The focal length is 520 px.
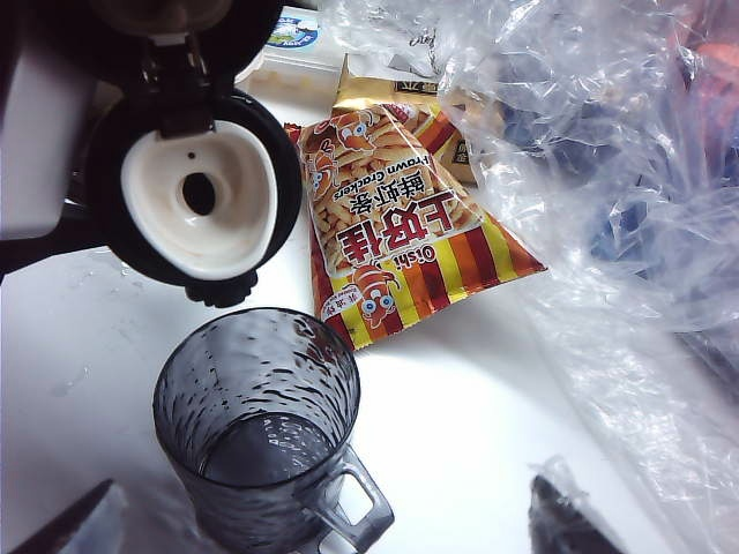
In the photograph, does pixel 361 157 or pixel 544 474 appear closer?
pixel 544 474

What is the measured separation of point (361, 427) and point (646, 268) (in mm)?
176

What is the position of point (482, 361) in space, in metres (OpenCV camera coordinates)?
(0.068, 0.055, 0.336)

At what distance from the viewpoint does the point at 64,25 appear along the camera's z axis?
4.62 inches

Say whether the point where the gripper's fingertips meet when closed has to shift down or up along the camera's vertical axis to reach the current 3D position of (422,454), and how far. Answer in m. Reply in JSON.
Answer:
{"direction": "down", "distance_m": 0.062}

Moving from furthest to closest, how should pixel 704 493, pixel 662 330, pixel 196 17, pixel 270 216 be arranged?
pixel 662 330 → pixel 704 493 → pixel 270 216 → pixel 196 17

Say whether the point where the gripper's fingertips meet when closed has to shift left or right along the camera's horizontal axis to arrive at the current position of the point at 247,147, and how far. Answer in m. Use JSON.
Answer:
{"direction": "left", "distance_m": 0.027}

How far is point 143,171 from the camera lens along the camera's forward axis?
14.2 centimetres

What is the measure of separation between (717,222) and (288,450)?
0.239m

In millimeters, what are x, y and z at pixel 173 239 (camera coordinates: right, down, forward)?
(-57, -10, 149)

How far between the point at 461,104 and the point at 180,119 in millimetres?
241

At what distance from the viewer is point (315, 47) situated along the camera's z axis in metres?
0.505

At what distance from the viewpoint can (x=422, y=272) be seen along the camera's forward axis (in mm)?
320

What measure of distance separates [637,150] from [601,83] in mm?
42

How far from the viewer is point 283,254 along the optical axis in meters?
0.378

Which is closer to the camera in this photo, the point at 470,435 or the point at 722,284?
the point at 722,284

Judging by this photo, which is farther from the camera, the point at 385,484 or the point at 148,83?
the point at 385,484

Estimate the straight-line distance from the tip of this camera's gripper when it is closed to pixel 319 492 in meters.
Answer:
0.106

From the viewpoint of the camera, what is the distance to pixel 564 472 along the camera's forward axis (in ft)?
0.963

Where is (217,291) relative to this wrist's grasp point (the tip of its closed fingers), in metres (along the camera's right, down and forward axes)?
(-0.042, -0.032, 0.073)

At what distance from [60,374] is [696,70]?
0.376 metres

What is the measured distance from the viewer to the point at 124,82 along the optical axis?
5.04 inches

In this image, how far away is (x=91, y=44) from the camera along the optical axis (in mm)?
122

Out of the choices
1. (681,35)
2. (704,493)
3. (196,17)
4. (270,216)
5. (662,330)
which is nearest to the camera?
(196,17)

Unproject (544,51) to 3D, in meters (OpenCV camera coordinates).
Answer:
(0.097, -0.130, 0.306)

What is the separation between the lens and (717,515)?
28.3 centimetres

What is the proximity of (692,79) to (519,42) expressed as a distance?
0.313ft
